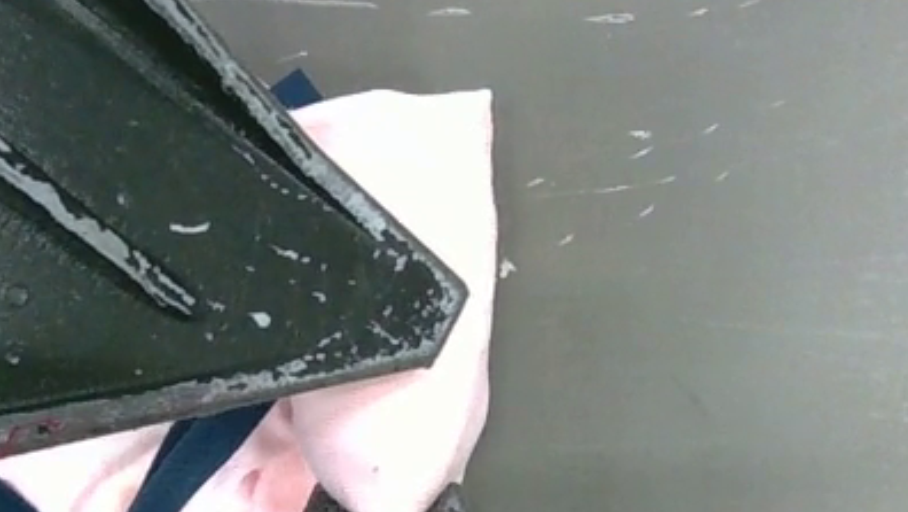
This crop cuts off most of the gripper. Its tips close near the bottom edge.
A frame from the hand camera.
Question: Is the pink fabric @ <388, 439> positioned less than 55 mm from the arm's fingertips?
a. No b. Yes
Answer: b

